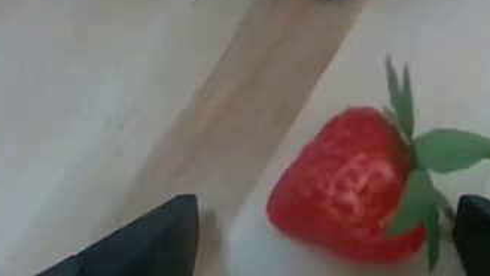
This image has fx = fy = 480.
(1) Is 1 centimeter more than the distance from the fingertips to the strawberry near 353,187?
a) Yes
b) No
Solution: b
